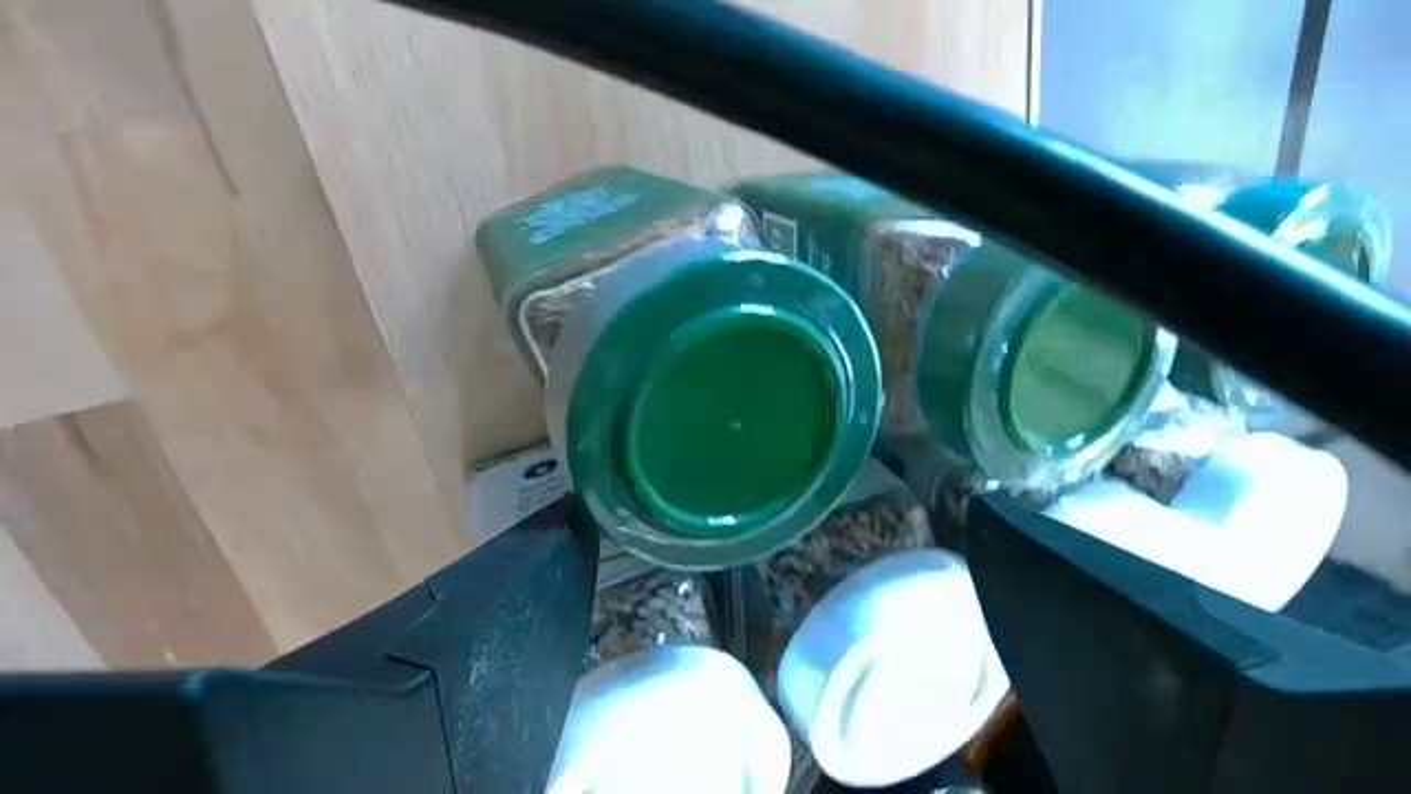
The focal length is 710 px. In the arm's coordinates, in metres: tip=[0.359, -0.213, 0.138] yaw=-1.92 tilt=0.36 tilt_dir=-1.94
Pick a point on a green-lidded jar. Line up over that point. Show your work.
Green-lidded jar: at (717, 420)
Spot straight below the gripper: (594, 308)
Error right in the picture ~ -0.015 m, after correcting for the viewing angle (in raw pixels, the point is right of the landing spot)
Error up in the picture ~ 0.023 m, after correcting for the viewing angle (in raw pixels, the point is below the landing spot)
Picture right, in the arm's axes = (cos(yaw), sin(yaw)) = (cos(-1.92), sin(-1.92)) = (-0.342, -0.940)
Picture up, in the arm's axes = (-sin(yaw), cos(yaw)) = (0.940, -0.342)
Move = error right * picture right + error up * picture up = -0.015 * (-0.342, -0.940) + 0.023 * (0.940, -0.342) = (0.027, 0.006) m
Target = tip + move = (0.359, -0.213) + (0.027, 0.006) = (0.386, -0.207) m
Distance to move = sqrt(0.027**2 + 0.006**2) = 0.028 m
Lined up before moving (within 0.02 m)? 0.028 >= 0.02, so no
